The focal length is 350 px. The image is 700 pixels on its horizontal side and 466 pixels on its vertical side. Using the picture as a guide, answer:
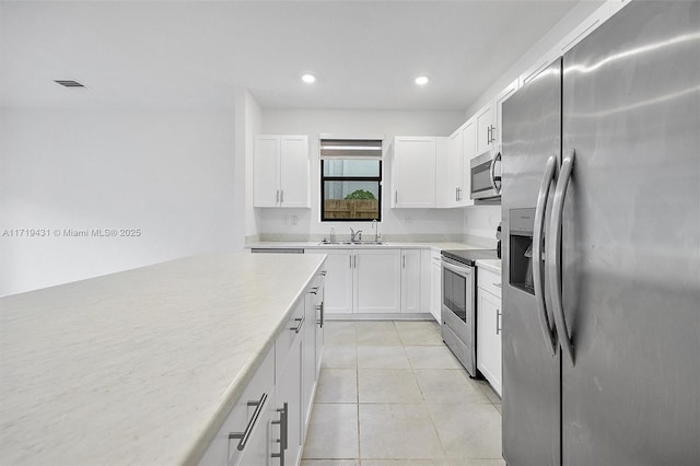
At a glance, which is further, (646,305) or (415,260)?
(415,260)

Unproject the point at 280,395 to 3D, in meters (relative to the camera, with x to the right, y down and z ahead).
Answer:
(-0.20, 0.48, 1.05)

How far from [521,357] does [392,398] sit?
1166 millimetres

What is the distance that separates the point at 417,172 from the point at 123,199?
410 centimetres

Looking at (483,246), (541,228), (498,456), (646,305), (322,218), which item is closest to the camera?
(646,305)

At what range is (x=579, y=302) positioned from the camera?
103 centimetres

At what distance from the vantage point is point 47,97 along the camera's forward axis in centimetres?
449

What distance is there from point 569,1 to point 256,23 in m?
2.26

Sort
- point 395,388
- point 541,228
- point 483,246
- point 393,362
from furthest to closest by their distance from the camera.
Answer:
point 483,246, point 393,362, point 395,388, point 541,228

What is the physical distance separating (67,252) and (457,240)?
17.9ft

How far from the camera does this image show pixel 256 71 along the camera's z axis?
3.62 metres

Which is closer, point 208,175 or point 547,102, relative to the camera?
point 547,102

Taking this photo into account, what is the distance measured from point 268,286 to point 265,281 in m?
0.10

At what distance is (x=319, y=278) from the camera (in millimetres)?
2305

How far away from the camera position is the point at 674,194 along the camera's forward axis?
2.45ft

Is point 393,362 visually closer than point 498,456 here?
No

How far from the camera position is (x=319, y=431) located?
1972 millimetres

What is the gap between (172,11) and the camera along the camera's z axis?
262 centimetres

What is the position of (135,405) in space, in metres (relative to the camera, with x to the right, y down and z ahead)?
(-0.30, 0.24, 0.49)

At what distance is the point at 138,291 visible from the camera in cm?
125

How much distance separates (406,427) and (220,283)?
1.37 m

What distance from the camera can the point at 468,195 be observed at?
365 centimetres

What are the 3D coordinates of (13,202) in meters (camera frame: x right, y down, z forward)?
(-4.68, -0.42, 4.94)
